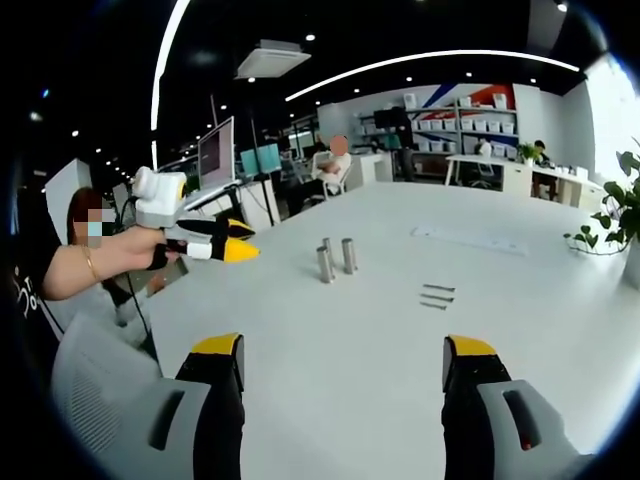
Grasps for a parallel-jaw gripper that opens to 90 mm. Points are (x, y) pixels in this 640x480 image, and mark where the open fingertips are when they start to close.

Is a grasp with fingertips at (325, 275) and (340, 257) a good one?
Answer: No

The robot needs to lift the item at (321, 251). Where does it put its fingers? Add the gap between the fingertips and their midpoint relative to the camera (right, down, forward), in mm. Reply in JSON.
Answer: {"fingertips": [[313, 266], [338, 261]], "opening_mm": 43, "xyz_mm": [-12, 33, 366]}

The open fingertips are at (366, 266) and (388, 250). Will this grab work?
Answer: No

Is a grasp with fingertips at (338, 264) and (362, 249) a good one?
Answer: Yes

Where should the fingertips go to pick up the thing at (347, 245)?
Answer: [[338, 255], [359, 255]]

